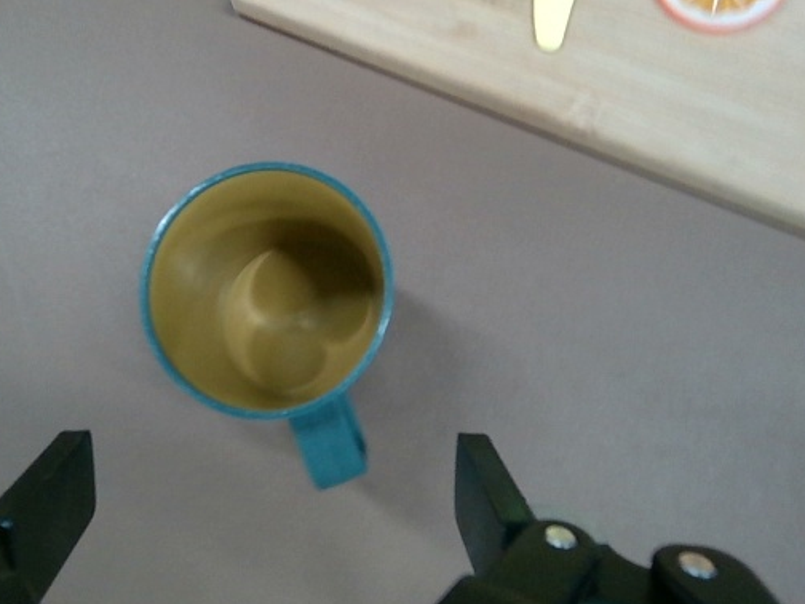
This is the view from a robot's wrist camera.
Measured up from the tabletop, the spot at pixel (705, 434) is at 0.0 cm.
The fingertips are 11.4 cm off the tabletop.
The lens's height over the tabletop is 28.6 cm.
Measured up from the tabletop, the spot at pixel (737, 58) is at 1.5 cm.
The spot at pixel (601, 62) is 1.5 cm above the tabletop.
